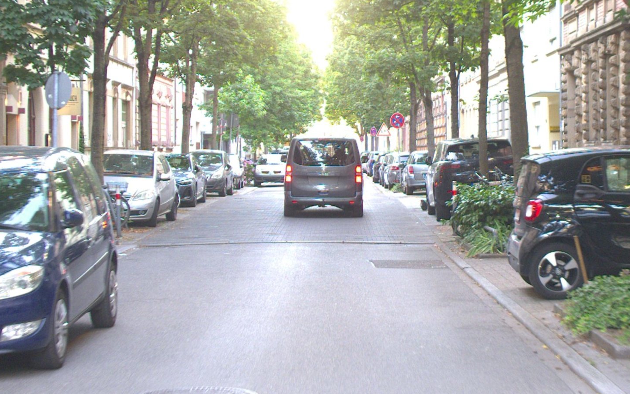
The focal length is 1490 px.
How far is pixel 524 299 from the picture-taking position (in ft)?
52.0

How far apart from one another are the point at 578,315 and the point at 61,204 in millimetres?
4600

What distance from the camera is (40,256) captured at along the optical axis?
1056 centimetres

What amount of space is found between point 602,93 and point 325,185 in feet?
26.9

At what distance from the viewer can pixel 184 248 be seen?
2538 centimetres

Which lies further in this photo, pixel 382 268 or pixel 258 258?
pixel 258 258

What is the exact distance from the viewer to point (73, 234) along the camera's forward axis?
442 inches

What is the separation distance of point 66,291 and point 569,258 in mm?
6430

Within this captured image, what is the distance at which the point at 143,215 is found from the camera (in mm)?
29930

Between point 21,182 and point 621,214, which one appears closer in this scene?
point 21,182

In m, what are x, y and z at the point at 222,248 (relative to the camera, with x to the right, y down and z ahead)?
(-1.55, 0.85, 25.14)

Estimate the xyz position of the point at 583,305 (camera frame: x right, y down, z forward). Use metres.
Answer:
(2.56, 1.03, 14.17)

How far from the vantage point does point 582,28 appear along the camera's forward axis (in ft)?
135

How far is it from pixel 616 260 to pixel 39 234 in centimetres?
670

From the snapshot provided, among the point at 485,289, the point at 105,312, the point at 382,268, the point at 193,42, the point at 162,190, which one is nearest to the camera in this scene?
the point at 105,312

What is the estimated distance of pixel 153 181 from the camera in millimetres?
31633

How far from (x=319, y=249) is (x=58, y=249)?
13.7 m

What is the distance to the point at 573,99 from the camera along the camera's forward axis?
139 feet

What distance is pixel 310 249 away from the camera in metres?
24.4

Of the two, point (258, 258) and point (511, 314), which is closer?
point (511, 314)

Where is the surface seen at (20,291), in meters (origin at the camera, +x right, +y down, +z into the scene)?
(-2.01, 0.64, 10.23)

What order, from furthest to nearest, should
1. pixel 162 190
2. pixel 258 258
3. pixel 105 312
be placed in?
pixel 162 190, pixel 258 258, pixel 105 312

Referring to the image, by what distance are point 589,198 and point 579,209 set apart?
15cm
